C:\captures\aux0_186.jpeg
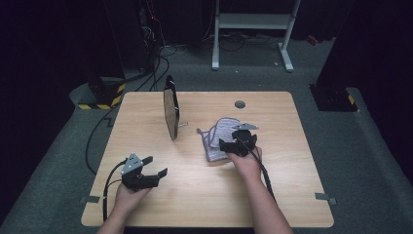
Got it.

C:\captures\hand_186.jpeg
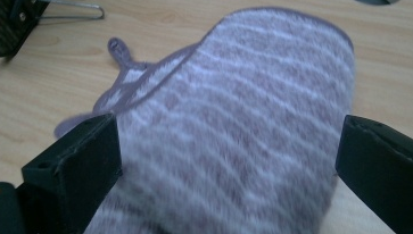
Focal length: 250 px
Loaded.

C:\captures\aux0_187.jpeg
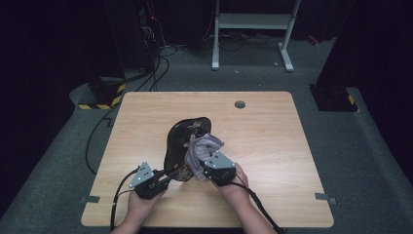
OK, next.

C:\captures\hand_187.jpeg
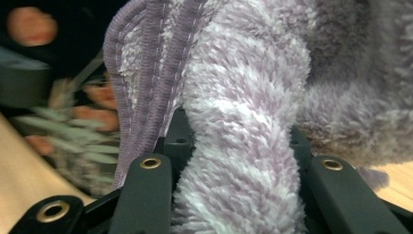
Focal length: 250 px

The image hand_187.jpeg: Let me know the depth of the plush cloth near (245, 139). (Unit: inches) About 2.7 inches from the camera.
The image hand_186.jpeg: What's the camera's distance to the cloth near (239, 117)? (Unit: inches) Looks like 5.1 inches.
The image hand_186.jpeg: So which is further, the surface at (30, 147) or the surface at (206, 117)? The surface at (30, 147), I'd say.
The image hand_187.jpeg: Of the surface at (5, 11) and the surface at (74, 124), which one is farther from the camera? That would be the surface at (74, 124).
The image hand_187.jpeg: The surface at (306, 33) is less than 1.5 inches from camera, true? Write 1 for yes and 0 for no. 0
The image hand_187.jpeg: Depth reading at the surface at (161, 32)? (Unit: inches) Around 3.3 inches.
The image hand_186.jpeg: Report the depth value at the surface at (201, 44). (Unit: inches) It's about 6.5 inches away.
